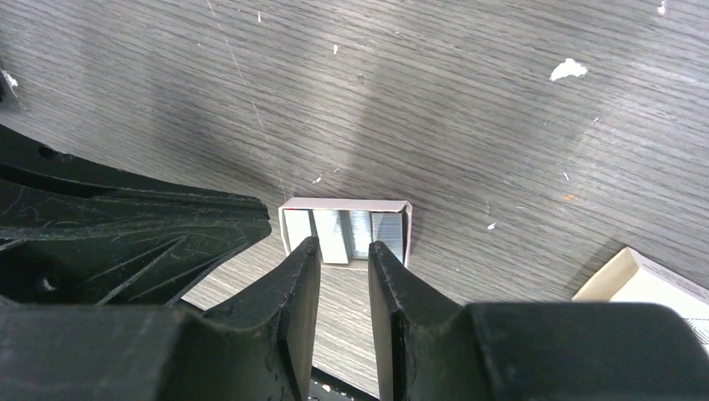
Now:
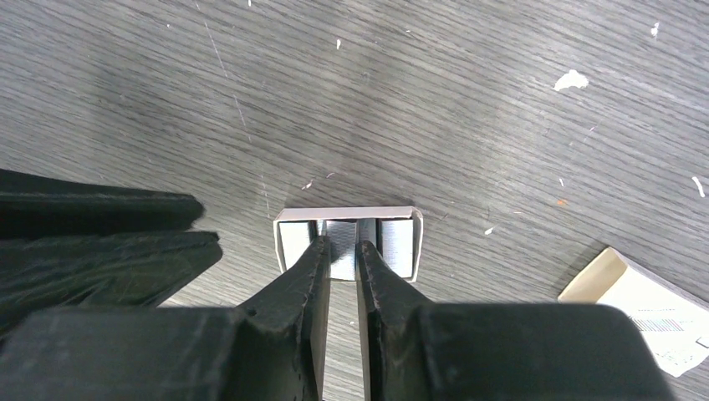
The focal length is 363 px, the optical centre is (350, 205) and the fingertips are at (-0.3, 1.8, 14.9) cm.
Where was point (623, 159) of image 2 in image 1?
[637, 151]
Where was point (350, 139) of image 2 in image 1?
[352, 136]
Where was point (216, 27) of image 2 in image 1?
[235, 43]
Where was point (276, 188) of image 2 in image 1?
[291, 182]
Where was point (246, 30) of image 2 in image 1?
[258, 43]
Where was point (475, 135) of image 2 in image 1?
[470, 130]
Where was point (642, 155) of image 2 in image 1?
[659, 147]
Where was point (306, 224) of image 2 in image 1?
[306, 212]
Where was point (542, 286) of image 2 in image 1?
[553, 285]
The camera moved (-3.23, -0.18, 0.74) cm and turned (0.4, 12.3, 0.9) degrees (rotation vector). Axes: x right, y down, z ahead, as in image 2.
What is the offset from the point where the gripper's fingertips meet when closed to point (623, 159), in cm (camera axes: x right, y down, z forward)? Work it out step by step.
Match in image 1: (637, 151)
Lens distortion: small
With the camera's turn undone = (637, 151) rotated by (-0.4, -12.3, -0.9) degrees = (526, 157)
Parallax in x = 526 - 623 = -97 px
Pixels from centre = 526 - 350 = 176 px
Depth = (focal length × move right - pixels from centre × move ahead) / parallax = (363 × (-3.23) - 176 × 0.74) / (-97) = (-1172.49 - 130.24) / (-97) = -1302.73 / (-97) = 13.4 cm
Right of the camera = (x - centre x) × depth / focal length = (623 - 350) × 13.4 / 363 = 10.1 cm
Down from the camera = (y - centre y) × depth / focal length = (159 - 205) × 13.4 / 363 = -1.7 cm
From the fingertips = (right, down, depth) - fingertips = (10.1, -1.7, 13.4) - (-0.3, 1.8, 14.9) = (10.4, -3.5, -1.5) cm
Would closing now pinch that exact spot? no
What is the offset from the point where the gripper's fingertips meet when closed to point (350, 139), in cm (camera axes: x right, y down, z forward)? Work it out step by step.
Match in image 1: (352, 136)
Lens distortion: small
With the camera's turn undone = (352, 136) rotated by (-0.4, -12.3, -0.9) degrees = (272, 138)
Parallax in x = 272 - 350 = -78 px
Pixels from centre = 272 - 350 = -78 px
Depth = (focal length × move right - pixels from centre × move ahead) / parallax = (363 × (-3.23) - (-78) × 0.74) / (-78) = (-1172.49 - (-57.72)) / (-78) = -1114.77 / (-78) = 14.3 cm
Right of the camera = (x - centre x) × depth / focal length = (350 - 350) × 14.3 / 363 = 0.0 cm
Down from the camera = (y - centre y) × depth / focal length = (139 - 205) × 14.3 / 363 = -2.6 cm
From the fingertips = (right, down, depth) - fingertips = (0.0, -2.6, 14.3) - (-0.3, 1.8, 14.9) = (0.3, -4.4, -0.6) cm
Would closing now pinch that exact spot? no
